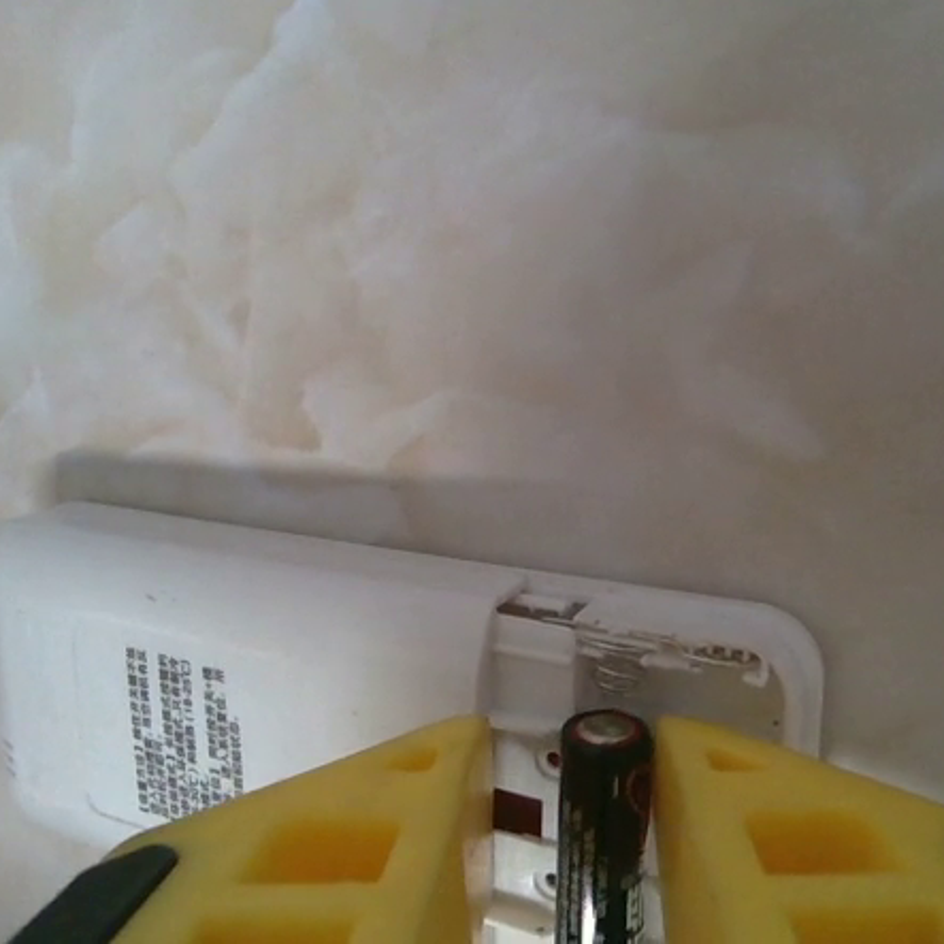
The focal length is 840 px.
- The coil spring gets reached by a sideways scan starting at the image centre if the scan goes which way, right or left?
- right
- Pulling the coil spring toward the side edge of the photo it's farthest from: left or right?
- left
